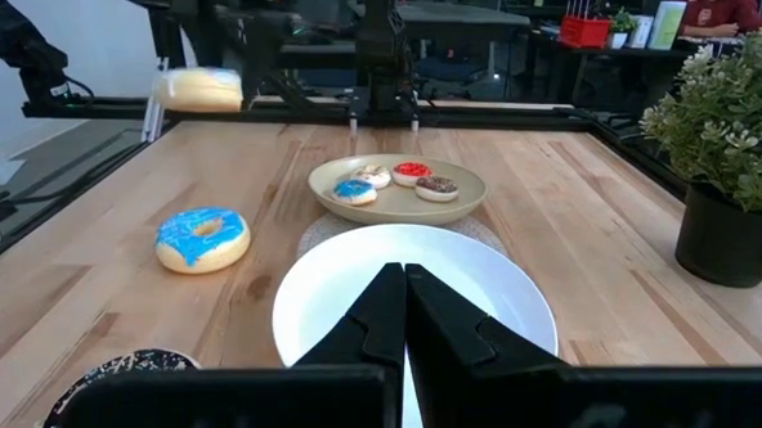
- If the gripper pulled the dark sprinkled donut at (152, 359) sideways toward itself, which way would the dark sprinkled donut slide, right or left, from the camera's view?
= right
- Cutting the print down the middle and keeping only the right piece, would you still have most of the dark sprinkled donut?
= no
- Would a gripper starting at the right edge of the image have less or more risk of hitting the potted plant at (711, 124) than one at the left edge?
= more
